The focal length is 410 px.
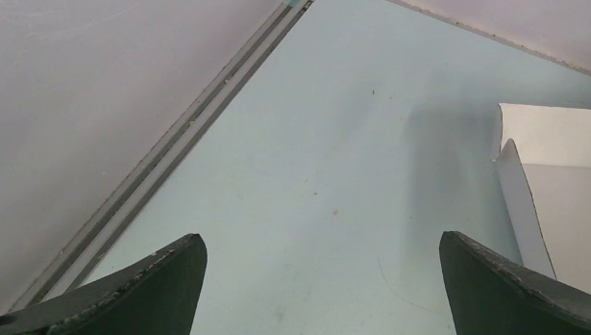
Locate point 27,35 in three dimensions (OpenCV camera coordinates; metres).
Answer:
(-0.197, -0.097, 0.325)

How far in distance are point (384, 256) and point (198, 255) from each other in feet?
0.913

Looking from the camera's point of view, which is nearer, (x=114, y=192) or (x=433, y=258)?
(x=433, y=258)

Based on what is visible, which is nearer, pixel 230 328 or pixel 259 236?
pixel 230 328

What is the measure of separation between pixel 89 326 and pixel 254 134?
0.394 metres

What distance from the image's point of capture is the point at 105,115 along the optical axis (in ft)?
1.382

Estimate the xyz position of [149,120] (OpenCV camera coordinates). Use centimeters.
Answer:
(-16.4, -5.2, 48.4)

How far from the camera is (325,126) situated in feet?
1.557

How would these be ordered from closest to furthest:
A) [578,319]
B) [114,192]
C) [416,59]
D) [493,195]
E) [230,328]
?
[578,319] → [230,328] → [493,195] → [114,192] → [416,59]

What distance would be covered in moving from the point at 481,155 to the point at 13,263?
484 millimetres

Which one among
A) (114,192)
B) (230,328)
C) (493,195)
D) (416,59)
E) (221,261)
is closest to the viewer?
(230,328)

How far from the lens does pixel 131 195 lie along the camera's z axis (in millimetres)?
468

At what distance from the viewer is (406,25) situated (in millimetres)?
576

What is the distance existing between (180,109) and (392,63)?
10.81 inches

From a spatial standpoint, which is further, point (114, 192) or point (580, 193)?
point (114, 192)

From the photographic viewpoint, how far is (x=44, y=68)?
34.7 cm

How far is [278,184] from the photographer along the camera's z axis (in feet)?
1.416

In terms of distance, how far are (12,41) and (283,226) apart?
258mm

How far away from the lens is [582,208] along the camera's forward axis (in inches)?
15.27

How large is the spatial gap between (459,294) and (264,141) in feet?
1.162

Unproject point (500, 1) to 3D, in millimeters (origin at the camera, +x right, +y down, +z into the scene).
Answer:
(277, -224, 550)

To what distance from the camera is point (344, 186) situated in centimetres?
43.1

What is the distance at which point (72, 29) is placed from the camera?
0.355 meters
